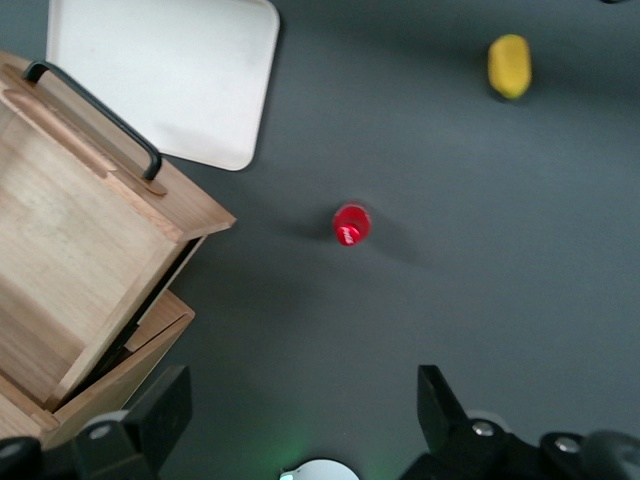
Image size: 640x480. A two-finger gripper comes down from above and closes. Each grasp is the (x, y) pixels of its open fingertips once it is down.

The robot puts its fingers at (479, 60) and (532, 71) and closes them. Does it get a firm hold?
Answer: Yes

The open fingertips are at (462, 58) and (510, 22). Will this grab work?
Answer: No

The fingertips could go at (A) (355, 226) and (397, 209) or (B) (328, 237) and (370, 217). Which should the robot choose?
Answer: B

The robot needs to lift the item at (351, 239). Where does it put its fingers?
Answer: [[331, 221], [372, 231]]

